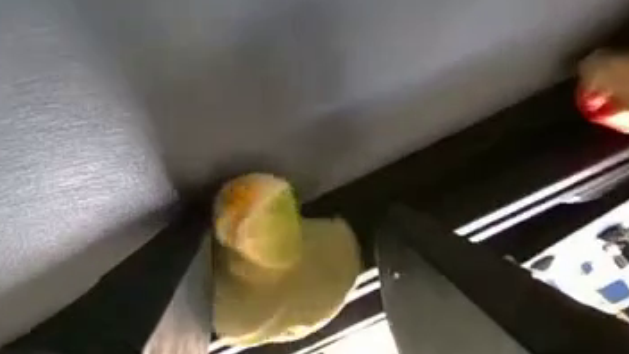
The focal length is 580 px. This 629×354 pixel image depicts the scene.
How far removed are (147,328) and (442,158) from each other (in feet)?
0.240

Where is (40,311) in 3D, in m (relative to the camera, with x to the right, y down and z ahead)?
(-0.053, 0.026, 0.107)

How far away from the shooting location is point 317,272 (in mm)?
106

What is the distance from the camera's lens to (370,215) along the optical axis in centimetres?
11.6

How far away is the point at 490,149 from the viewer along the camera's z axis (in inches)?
4.66

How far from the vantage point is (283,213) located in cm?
9.7

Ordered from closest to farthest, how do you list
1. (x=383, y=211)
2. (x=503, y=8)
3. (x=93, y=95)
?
(x=93, y=95) < (x=503, y=8) < (x=383, y=211)

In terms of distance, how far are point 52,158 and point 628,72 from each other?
0.298ft

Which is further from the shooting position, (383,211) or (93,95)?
(383,211)

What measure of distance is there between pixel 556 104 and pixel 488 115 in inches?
0.50

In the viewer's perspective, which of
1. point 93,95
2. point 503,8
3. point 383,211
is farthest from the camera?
point 383,211

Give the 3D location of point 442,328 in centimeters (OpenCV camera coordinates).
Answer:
(1.7, 2.0, 8.4)

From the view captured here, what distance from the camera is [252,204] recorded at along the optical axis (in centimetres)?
9.3

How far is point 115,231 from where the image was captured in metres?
0.094

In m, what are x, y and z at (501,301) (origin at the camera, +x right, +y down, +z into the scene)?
(0.022, 0.015, 0.074)

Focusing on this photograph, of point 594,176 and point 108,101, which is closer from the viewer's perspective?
point 108,101

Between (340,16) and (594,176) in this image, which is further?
(594,176)

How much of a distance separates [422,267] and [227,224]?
0.031 meters

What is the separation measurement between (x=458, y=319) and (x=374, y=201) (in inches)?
1.63

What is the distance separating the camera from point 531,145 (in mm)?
118

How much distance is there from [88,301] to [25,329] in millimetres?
56

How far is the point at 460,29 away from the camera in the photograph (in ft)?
0.293

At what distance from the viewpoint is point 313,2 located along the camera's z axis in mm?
69
